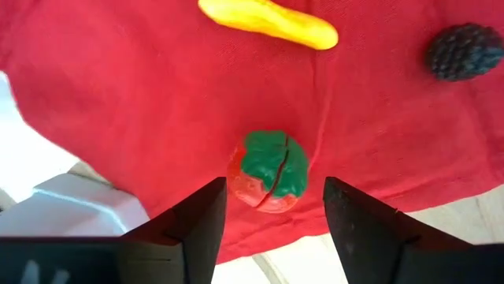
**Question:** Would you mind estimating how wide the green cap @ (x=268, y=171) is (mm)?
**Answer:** approx. 33 mm

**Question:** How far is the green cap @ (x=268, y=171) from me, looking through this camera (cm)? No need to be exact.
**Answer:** approx. 12 cm

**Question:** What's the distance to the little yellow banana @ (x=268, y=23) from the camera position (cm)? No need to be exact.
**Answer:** approx. 11 cm

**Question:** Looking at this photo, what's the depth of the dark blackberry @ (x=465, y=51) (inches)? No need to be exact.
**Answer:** approx. 4 in

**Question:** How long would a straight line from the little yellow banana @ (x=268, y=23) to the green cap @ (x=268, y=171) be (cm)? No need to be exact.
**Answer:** approx. 7 cm

